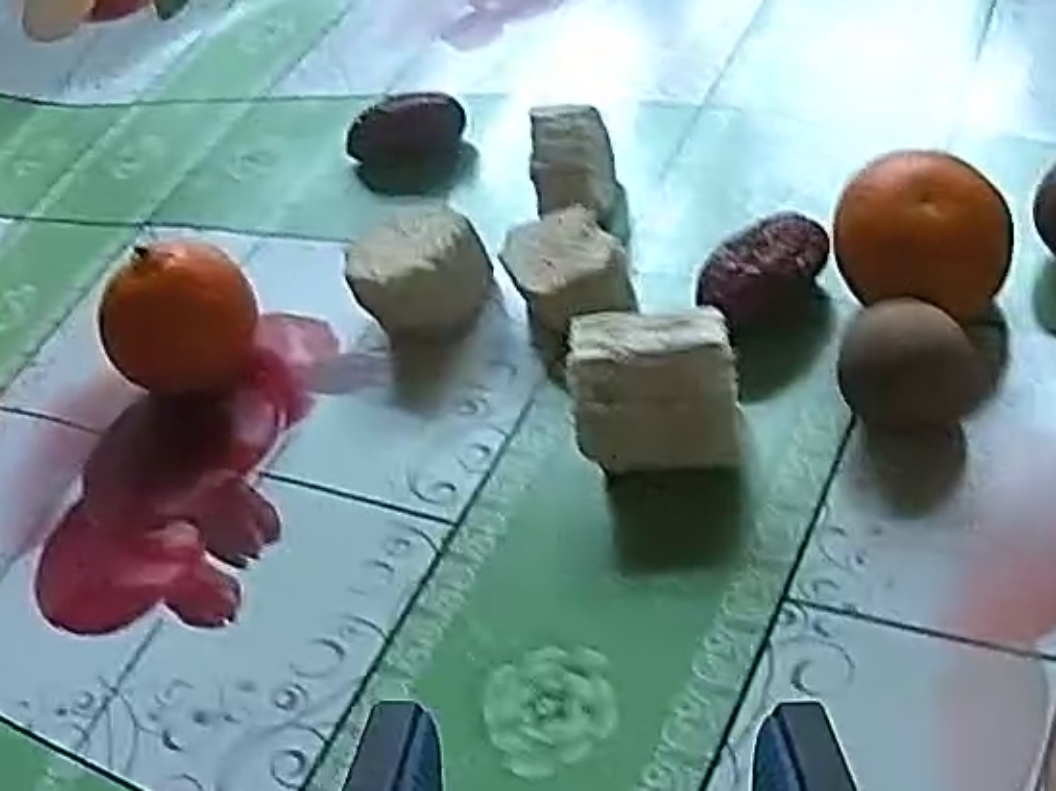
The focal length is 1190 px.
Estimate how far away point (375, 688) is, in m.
0.19
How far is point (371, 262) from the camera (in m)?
0.24
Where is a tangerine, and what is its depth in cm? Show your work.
Position in the image: (177, 313)
Edges: (178, 240), (178, 394)
Size in the image = 394 - 240 = 154 px
Actual size: about 3.2 cm
Distance from the camera = focal length * actual size / size in the image = 1190 * 3.2 / 154 = 24.7 cm
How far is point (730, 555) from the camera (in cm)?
19.4
